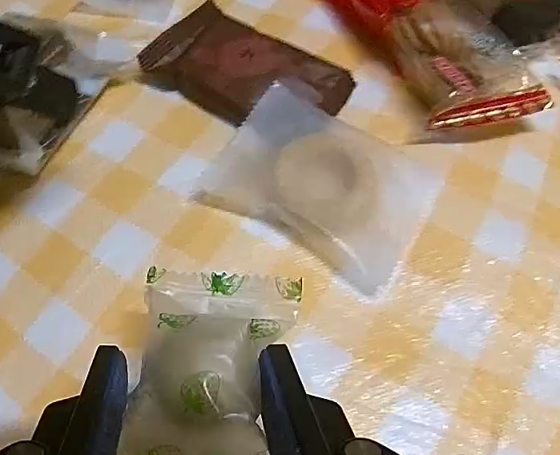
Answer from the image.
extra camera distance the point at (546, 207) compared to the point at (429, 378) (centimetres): 3.1
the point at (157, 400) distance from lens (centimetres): 11.7
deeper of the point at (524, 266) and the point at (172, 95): point at (172, 95)
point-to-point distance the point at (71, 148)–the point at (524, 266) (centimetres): 18.6
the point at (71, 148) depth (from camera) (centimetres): 19.3
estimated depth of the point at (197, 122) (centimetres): 20.1
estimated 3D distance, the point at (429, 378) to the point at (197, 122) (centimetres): 13.4
